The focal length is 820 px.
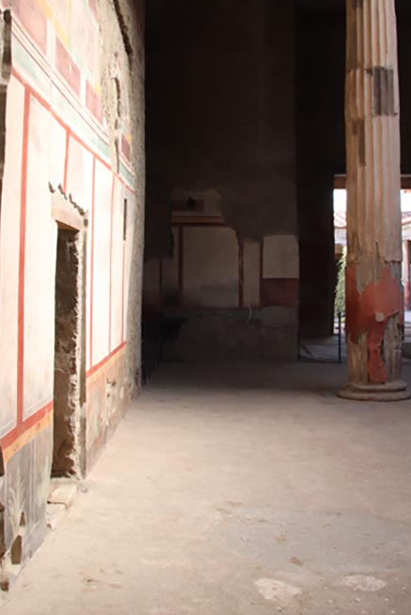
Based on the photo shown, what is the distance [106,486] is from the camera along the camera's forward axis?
5437 mm

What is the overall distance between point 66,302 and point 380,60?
5648 mm

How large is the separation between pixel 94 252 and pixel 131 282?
2.53 m

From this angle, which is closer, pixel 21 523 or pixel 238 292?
pixel 21 523

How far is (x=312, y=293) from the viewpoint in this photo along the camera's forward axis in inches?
718

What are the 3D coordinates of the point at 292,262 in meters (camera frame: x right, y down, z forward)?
(1.41, -0.73, 13.29)

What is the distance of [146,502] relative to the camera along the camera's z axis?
5071 mm

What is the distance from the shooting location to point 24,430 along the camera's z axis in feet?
12.8

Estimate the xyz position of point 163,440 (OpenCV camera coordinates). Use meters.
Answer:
(-0.35, 1.10, 6.93)

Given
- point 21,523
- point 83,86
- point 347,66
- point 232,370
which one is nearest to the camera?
point 21,523

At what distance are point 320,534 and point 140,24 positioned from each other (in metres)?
6.77

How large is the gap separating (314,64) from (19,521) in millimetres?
16004

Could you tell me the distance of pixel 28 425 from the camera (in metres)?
3.98

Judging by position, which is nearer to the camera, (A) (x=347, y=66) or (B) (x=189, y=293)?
(A) (x=347, y=66)

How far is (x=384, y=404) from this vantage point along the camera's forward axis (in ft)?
29.2

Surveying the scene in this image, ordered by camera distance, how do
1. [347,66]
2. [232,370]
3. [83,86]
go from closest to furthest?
[83,86]
[347,66]
[232,370]

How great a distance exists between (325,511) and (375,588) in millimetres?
1199

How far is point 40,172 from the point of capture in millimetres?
4152

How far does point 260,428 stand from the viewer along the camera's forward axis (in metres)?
7.45

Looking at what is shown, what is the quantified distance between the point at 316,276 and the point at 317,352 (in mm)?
3525

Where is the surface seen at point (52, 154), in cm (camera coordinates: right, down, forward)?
(-84, -84, 443)

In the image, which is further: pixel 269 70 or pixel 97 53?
pixel 269 70

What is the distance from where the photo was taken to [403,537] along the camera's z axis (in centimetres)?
439
